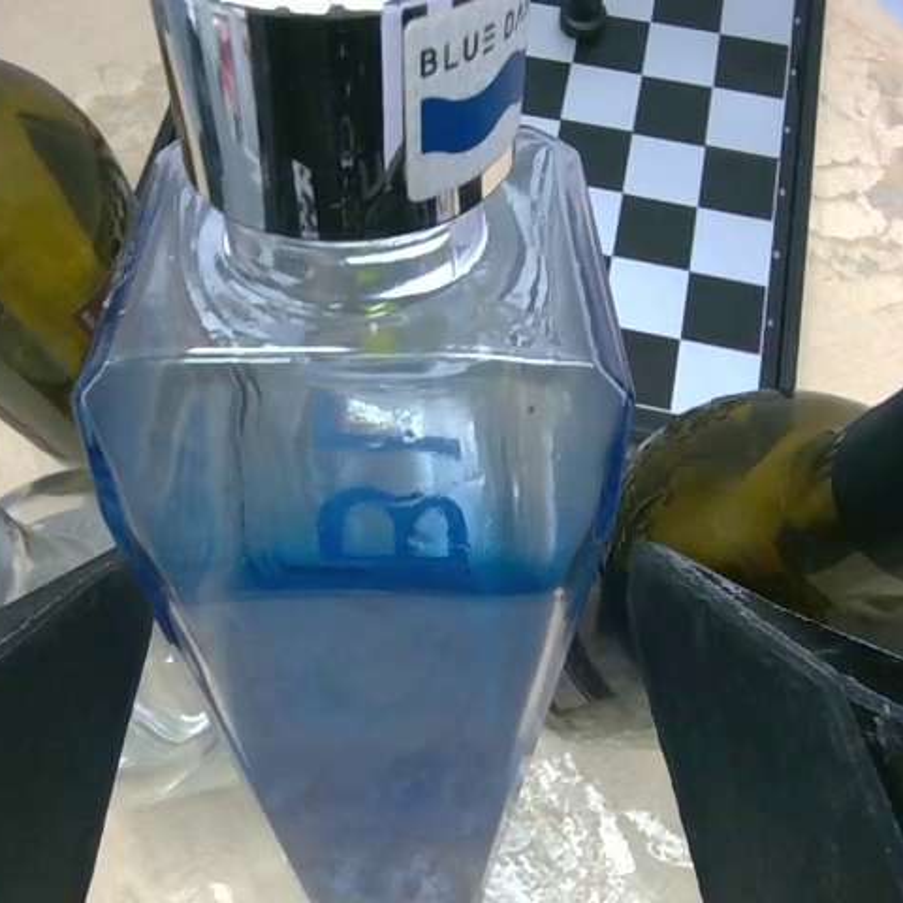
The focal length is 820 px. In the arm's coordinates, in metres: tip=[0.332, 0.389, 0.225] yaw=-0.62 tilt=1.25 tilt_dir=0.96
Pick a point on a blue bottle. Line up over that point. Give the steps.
Blue bottle: pixel (354, 386)
Going straight down, the gripper lands at: (384, 607)
Gap right in the image ≈ -0.001 m
Gap up in the image ≈ 0.004 m
Image right, in the arm's axes = (cos(yaw), sin(yaw)) = (cos(-0.62), sin(-0.62)) = (0.814, -0.581)
Image up, in the arm's axes = (-sin(yaw), cos(yaw)) = (0.581, 0.814)
Move = gap right × image right + gap up × image up = -0.001 × (0.814, -0.581) + 0.004 × (0.581, 0.814) = (0.002, 0.004) m
Goal = tip + move = (0.332, 0.389) + (0.002, 0.004) = (0.334, 0.393) m
Length of the move = √(0.002² + 0.004²) = 0.004 m
Already lined up (within 0.02 m)? 0.004 < 0.02, so yes
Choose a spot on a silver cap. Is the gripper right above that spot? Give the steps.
Silver cap: pixel (343, 102)
Going straight down, the gripper lands at: (384, 607)
Gap right in the image ≈ 0.000 m
Gap up in the image ≈ 0.014 m
Image right, in the arm's axes = (cos(yaw), sin(yaw)) = (cos(-0.62), sin(-0.62)) = (0.814, -0.581)
Image up, in the arm's axes = (-sin(yaw), cos(yaw)) = (0.581, 0.814)
Move = gap right × image right + gap up × image up = 0.000 × (0.814, -0.581) + 0.014 × (0.581, 0.814) = (0.008, 0.011) m
Goal = tip + move = (0.332, 0.389) + (0.008, 0.011) = (0.340, 0.400) m
Length of the move = √(0.008² + 0.011²) = 0.014 m
Lined up (within 0.02 m)? 0.014 < 0.02, so yes
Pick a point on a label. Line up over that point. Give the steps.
Label: pixel (448, 93)
Going straight down, the gripper lands at: (384, 607)
Gap right in the image ≈ 0.008 m
Gap up in the image ≈ 0.017 m
Image right, in the arm's axes = (cos(yaw), sin(yaw)) = (cos(-0.62), sin(-0.62)) = (0.814, -0.581)
Image up, in the arm's axes = (-sin(yaw), cos(yaw)) = (0.581, 0.814)
Move = gap right × image right + gap up × image up = 0.008 × (0.814, -0.581) + 0.017 × (0.581, 0.814) = (0.016, 0.009) m
Goal = tip + move = (0.332, 0.389) + (0.016, 0.009) = (0.348, 0.398) m
Length of the move = √(0.016² + 0.009²) = 0.018 m
Already lined up (within 0.02 m)? 0.018 < 0.02, so yes
